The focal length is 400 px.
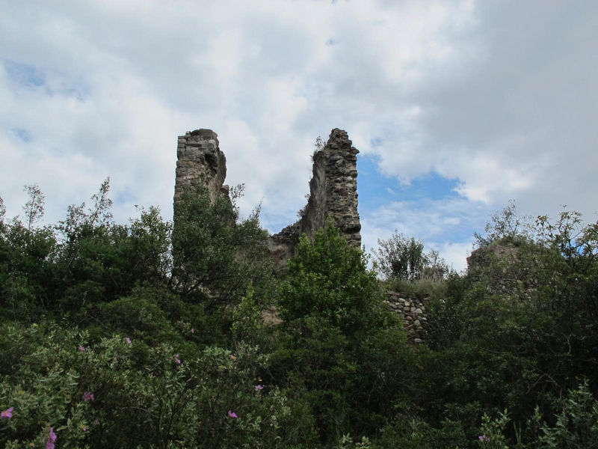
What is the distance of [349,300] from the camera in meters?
7.96

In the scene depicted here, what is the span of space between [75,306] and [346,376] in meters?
5.89

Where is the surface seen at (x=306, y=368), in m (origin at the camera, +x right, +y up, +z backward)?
(0.12, -2.15, -5.95)

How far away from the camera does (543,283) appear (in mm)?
6594

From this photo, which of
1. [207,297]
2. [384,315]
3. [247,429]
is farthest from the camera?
[207,297]

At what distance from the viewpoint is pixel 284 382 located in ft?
19.4

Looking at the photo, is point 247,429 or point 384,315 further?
point 384,315

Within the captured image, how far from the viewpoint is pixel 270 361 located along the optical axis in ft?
20.6

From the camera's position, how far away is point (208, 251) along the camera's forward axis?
9664 millimetres

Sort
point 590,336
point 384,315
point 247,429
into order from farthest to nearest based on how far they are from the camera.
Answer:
point 384,315 → point 590,336 → point 247,429

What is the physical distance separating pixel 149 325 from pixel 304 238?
387 centimetres

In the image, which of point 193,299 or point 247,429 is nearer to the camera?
point 247,429

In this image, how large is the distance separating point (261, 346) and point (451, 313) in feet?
19.7

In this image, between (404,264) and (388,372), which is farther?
(404,264)

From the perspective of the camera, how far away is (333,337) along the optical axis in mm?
6398

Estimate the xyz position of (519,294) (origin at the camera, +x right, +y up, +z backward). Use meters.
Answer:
(4.06, -1.29, -7.34)

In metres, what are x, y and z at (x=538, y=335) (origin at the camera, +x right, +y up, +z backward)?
(3.61, -1.67, -6.00)

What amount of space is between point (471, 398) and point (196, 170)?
35.7 ft

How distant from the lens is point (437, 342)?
32.5 ft

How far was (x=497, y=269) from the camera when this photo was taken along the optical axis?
939 cm

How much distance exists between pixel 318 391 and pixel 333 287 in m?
2.95

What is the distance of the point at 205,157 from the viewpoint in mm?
14297

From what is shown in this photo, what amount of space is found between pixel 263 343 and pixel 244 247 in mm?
5446
